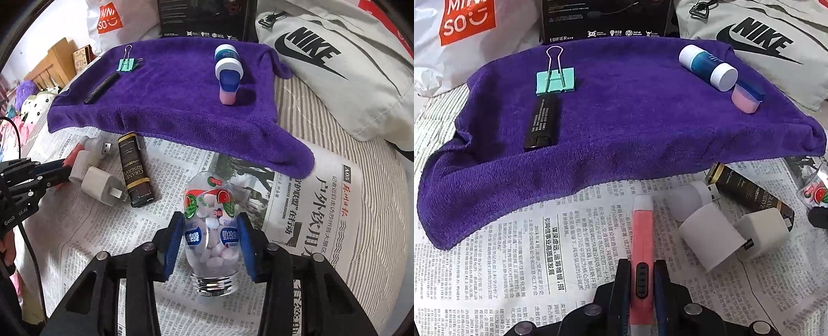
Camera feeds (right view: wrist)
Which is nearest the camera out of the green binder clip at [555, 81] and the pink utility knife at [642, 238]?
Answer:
The pink utility knife.
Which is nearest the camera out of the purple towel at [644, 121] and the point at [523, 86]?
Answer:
The purple towel at [644, 121].
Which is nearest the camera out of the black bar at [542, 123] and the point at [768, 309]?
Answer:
The point at [768, 309].
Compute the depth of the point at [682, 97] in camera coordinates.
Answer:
22.6 centimeters.
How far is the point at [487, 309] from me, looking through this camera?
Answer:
9.6 centimeters.
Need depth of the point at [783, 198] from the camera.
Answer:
15.3 centimeters.
